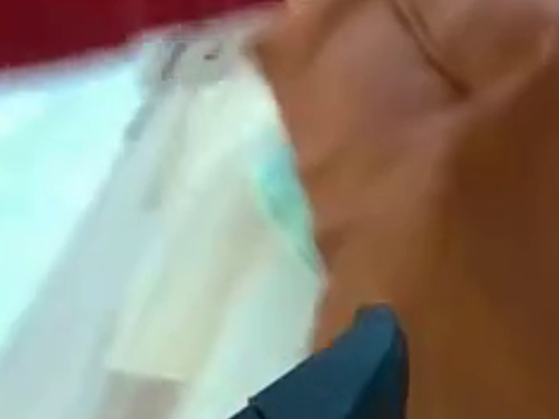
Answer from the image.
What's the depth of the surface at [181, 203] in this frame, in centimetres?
Somewhere near 31.2 cm.

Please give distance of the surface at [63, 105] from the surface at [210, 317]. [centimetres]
Around 15.4 cm, point to point.

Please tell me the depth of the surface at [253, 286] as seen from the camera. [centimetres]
Somewhere near 27.4 cm.

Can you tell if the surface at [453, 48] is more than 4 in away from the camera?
Yes.

